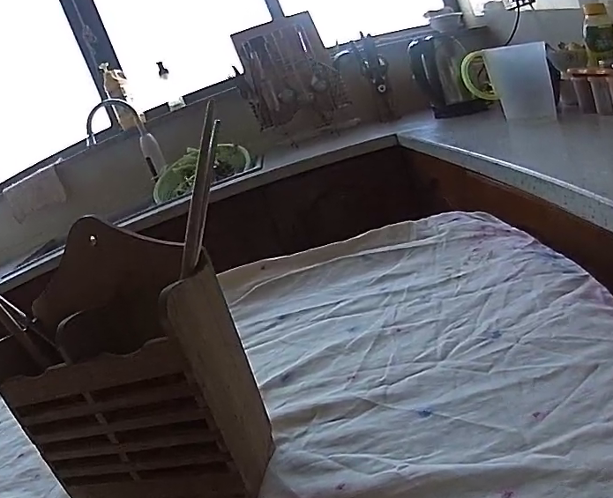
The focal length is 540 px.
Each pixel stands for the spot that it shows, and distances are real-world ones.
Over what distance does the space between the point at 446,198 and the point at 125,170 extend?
118.6 centimetres

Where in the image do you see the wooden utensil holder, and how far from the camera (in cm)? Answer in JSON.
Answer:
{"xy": [146, 412], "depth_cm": 28.8}

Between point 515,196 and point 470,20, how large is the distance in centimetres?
147.4

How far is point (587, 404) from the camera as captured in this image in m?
0.288

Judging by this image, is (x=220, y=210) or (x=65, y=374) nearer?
(x=65, y=374)

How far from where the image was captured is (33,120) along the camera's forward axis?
197.4 centimetres

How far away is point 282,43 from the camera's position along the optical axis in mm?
1640

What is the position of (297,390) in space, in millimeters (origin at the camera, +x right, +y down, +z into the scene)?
(-6, 108, 407)

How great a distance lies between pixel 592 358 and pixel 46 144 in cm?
213.3

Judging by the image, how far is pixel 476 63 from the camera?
1049mm

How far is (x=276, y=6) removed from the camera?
1928 mm

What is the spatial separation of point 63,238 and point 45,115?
1.951ft

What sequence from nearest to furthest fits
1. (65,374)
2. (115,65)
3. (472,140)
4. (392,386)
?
(65,374), (392,386), (472,140), (115,65)

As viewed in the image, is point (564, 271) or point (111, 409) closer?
point (111, 409)

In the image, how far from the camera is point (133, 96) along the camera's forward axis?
1.900m

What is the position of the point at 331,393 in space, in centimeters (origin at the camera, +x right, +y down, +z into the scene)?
(1.9, 10.5, 38.8)

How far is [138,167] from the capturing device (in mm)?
1824

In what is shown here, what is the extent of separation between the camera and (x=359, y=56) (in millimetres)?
1653
